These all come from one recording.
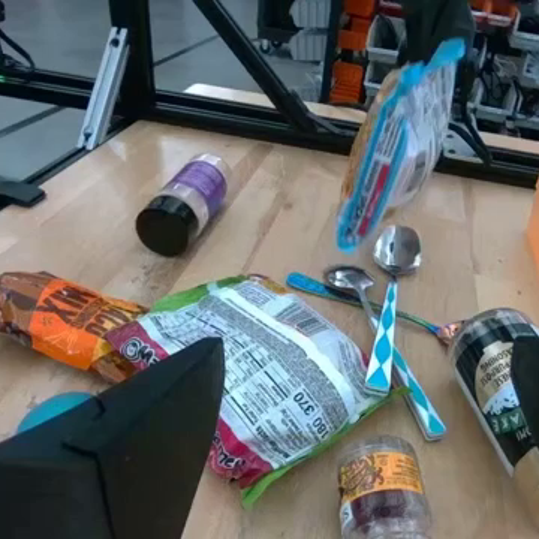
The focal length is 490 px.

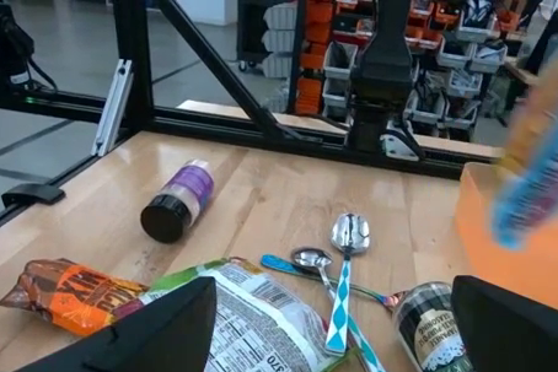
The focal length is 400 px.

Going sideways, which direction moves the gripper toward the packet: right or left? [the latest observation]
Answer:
left
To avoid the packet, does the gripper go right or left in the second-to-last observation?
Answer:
left
